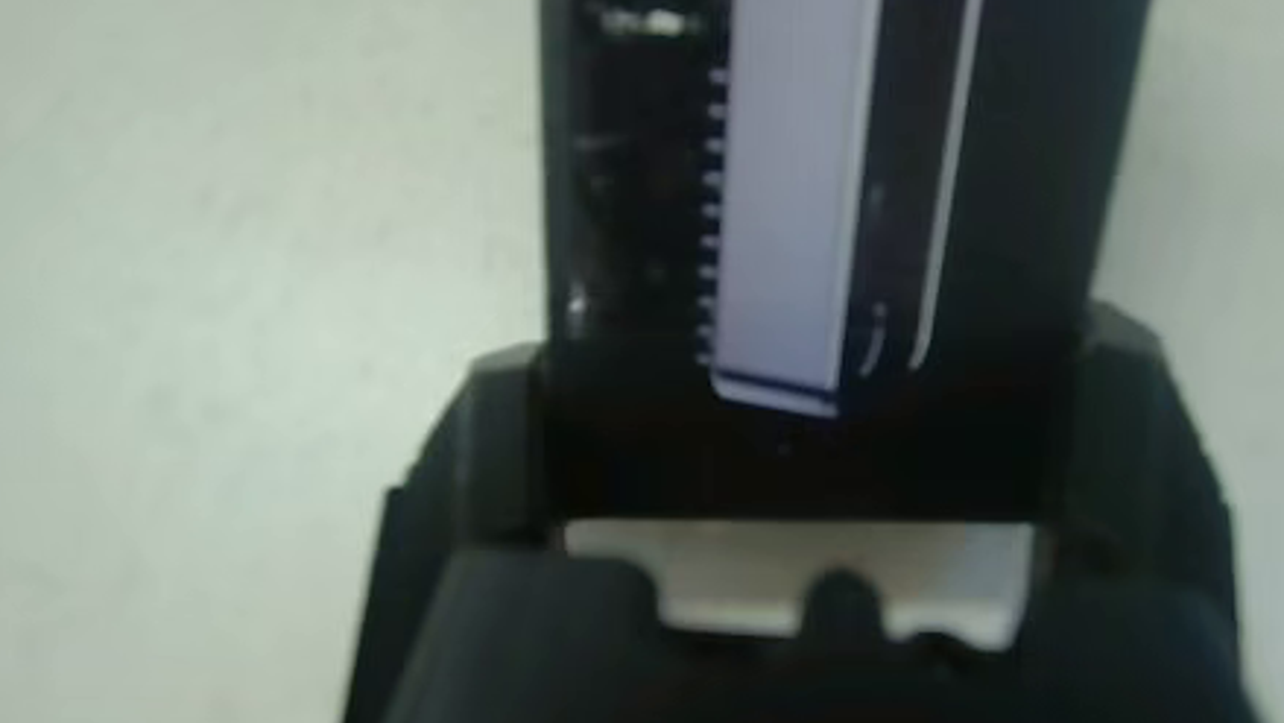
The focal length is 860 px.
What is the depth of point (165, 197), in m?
0.129
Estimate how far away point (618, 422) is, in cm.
9.4
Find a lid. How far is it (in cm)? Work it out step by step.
Position in the image: (855, 62)
Endpoints: (545, 93), (1130, 93)
Size in pixels = 1130 - 545 = 585 px
Real size ≈ 6.0 cm
Depth = focal length * real size / size in pixels = 860 * 6.0 / 585 = 8.8 cm
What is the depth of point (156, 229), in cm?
12.8
